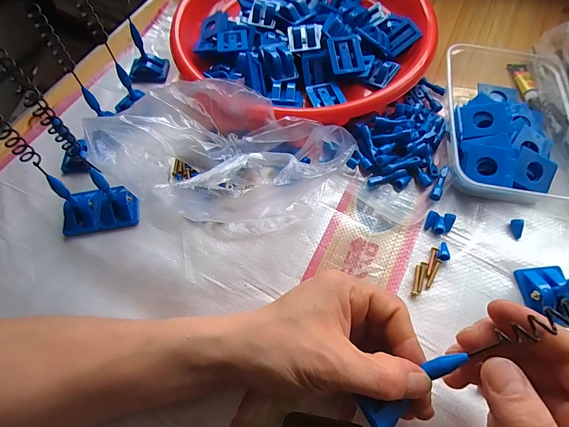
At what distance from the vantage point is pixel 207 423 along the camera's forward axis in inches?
9.02

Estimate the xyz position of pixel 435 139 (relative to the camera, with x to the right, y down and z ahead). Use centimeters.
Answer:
(15.0, -7.4, 33.7)

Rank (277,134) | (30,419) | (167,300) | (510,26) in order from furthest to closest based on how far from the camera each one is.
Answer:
1. (510,26)
2. (277,134)
3. (167,300)
4. (30,419)

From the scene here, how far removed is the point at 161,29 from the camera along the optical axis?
445 millimetres

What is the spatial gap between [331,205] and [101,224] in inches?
8.54

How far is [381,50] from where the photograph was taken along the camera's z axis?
38.1 centimetres

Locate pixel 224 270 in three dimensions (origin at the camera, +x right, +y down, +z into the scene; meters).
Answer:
(-0.052, 0.049, 0.279)

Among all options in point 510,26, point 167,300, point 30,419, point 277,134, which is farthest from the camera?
point 510,26

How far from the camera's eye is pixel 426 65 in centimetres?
36.0

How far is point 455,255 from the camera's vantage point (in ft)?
0.946

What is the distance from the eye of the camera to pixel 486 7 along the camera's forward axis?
0.451 meters

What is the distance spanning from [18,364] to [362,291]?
0.698 ft

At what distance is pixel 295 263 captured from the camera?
28.6 centimetres

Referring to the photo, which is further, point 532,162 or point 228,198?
point 532,162

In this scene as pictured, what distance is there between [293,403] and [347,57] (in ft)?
1.110

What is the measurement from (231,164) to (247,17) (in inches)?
10.03

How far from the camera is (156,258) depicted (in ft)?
0.940

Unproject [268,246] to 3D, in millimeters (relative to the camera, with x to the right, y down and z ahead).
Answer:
(-15, 29, 291)

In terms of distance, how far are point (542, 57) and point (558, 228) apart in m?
0.182

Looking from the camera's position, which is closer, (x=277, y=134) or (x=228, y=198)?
(x=228, y=198)

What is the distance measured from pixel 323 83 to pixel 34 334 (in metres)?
0.344

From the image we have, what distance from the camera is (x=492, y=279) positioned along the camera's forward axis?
0.911 feet

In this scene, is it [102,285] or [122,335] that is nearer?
[122,335]
